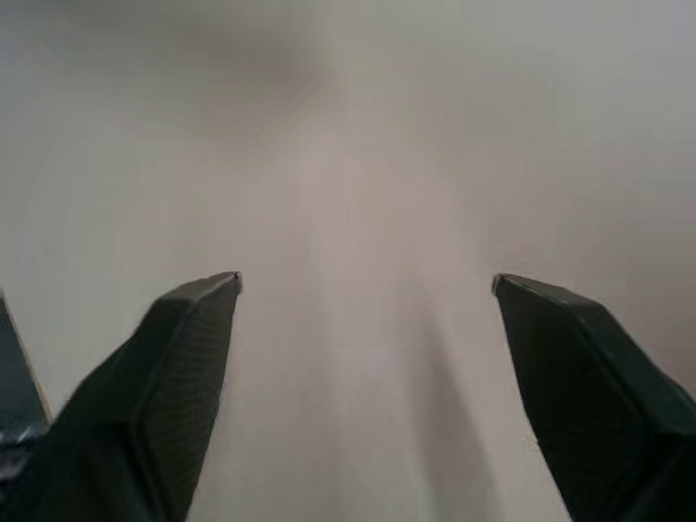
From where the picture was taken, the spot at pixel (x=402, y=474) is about 11.2 cm away.
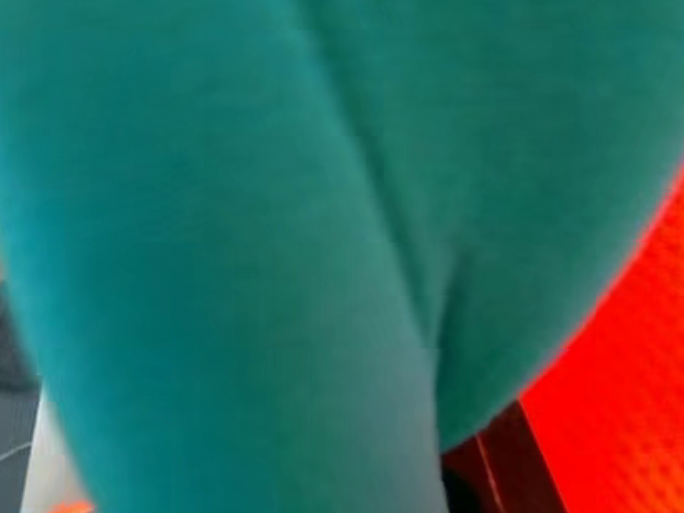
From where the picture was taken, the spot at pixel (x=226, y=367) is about 5.1 cm away.
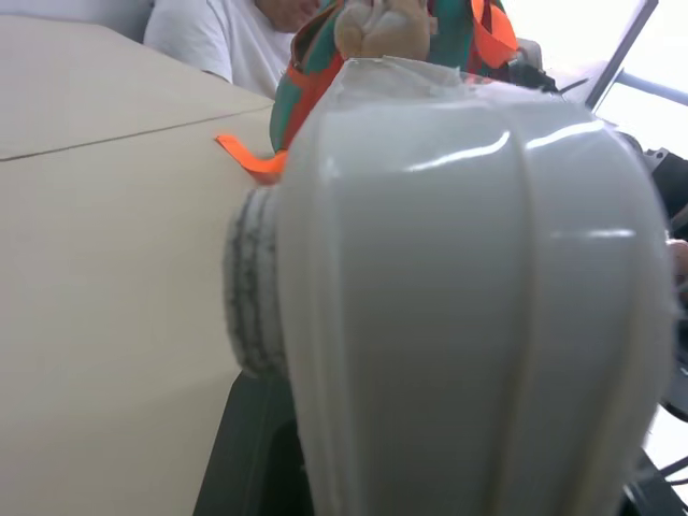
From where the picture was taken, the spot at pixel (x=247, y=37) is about 81.3 cm away.
